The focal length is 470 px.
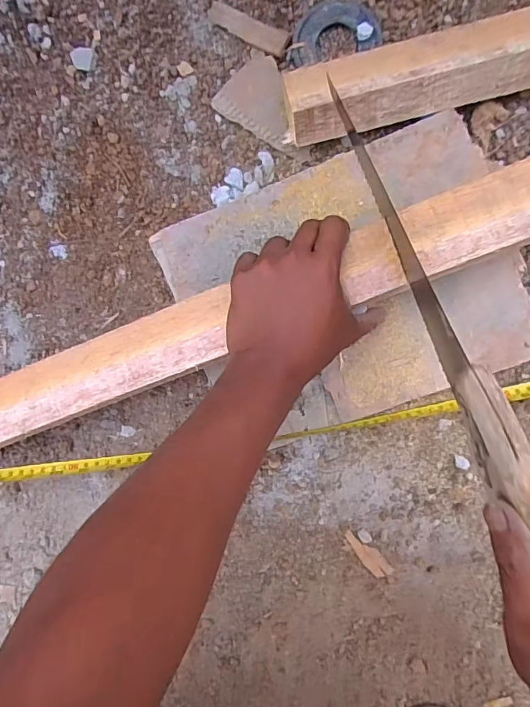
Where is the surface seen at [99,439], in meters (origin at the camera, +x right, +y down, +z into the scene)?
(-0.179, 0.093, 0.499)

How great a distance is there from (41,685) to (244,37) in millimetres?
548

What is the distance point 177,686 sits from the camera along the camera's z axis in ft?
1.607

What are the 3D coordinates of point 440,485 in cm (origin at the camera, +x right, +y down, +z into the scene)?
(17.2, 13.0, 46.0)

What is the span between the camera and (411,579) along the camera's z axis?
460 mm

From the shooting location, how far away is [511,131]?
0.464m

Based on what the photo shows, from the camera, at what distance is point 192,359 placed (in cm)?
38.9

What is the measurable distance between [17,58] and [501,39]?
0.477m

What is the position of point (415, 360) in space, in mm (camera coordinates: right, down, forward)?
(141, 7, 448)

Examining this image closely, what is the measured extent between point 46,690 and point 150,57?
21.19 inches

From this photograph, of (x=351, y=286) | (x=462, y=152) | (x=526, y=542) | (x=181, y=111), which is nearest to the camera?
(x=526, y=542)

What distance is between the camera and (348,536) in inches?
18.31

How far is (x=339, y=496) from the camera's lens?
46.7 centimetres

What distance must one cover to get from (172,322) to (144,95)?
0.263m

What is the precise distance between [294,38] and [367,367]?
1.080 ft

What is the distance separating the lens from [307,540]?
1.548 feet

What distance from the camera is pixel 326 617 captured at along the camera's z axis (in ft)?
1.542

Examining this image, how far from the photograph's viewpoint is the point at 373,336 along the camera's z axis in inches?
17.78

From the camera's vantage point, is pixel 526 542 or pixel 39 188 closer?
pixel 526 542

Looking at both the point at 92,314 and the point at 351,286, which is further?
the point at 92,314

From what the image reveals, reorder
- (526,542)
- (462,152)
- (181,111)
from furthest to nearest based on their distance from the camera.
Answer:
(181,111) > (462,152) > (526,542)

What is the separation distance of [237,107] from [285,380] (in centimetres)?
30.3

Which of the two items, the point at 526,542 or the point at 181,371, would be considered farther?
the point at 181,371
